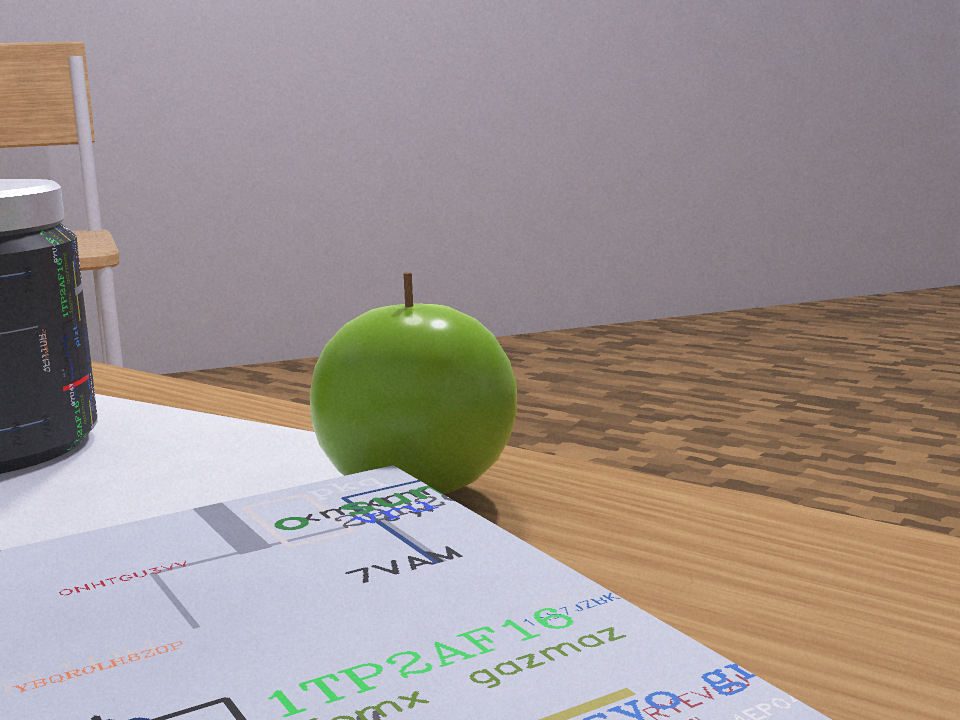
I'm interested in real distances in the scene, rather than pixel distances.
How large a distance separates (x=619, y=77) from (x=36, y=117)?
170.7cm

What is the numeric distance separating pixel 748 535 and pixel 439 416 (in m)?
0.094

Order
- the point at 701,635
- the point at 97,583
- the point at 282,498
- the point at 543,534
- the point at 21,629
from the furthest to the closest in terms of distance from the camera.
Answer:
the point at 543,534 → the point at 282,498 → the point at 701,635 → the point at 97,583 → the point at 21,629

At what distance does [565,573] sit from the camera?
0.243 m

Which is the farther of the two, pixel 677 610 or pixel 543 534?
pixel 543 534

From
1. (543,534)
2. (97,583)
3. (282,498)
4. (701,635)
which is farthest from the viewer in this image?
(543,534)

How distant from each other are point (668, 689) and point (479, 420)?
14.6 centimetres

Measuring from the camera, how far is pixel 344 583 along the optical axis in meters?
0.242

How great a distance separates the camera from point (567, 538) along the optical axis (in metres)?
0.328

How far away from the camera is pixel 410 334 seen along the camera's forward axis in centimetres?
33.3

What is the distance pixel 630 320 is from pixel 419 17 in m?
1.117

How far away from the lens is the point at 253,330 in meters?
3.182

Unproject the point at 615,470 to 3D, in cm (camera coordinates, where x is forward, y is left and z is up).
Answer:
(38.3, -4.5, -3.7)

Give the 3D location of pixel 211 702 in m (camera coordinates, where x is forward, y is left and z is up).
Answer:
(0.197, 0.046, -0.059)

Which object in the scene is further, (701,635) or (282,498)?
(282,498)

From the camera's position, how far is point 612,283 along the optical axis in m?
3.532

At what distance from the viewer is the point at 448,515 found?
0.278m

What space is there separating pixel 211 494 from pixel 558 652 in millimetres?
185

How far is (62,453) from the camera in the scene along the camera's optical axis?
0.410 meters

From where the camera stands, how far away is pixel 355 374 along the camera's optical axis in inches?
12.99

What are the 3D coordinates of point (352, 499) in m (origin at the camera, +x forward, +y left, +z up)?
(0.291, 0.032, -0.035)

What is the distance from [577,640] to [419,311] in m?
0.150

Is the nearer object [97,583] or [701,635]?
[97,583]
